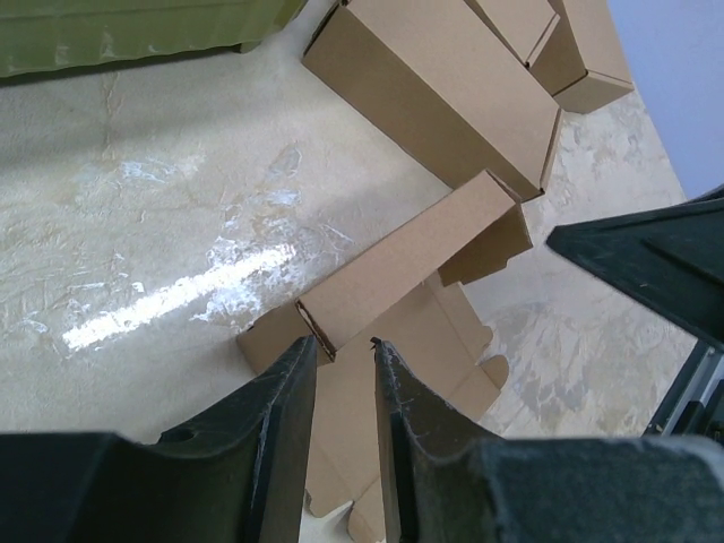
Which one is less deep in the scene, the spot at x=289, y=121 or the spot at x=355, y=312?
the spot at x=355, y=312
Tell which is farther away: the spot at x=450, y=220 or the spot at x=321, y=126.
the spot at x=321, y=126
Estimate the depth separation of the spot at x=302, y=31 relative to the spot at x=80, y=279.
9.8cm
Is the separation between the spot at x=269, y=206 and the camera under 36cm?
yep
